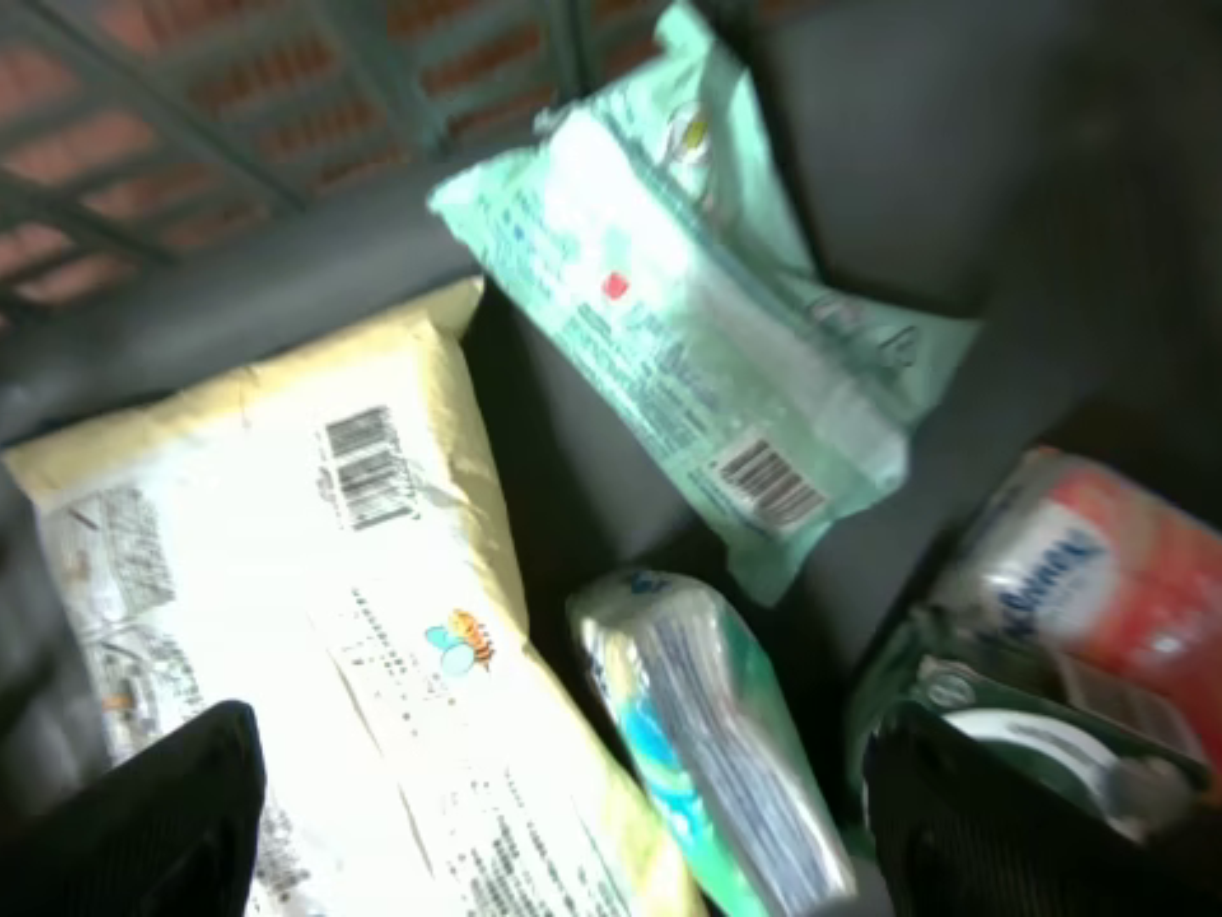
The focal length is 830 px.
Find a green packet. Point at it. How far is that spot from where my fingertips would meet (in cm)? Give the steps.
Where the fingertips would meet: at (548, 752), depth ≈ 9.5 cm
Green packet: at (772, 378), depth ≈ 18.0 cm
Ahead = object depth - fingertip depth = 18.0 - 9.5 = 8.5 cm
Right of the fingertips ≈ 4.8 cm
Down from the fingertips ≈ -5.1 cm
Total distance = √(ahead² + right² + down²) = √(8.5² + 4.8² + (-5.1)²) = 11.0 cm
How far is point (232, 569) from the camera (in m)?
0.182
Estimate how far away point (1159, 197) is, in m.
0.196
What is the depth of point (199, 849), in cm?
8.4
